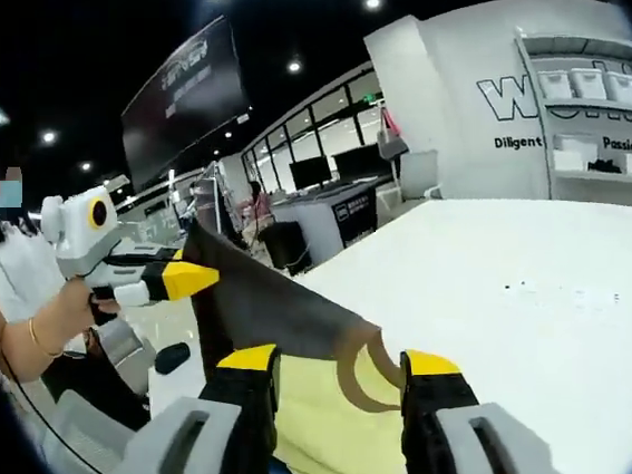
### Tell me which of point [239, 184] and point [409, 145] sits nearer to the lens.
Point [409, 145].

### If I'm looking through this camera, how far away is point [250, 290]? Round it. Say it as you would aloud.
Twenty centimetres.

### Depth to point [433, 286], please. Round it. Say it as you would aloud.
Thirty-nine centimetres.

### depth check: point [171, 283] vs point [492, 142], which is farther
Point [492, 142].

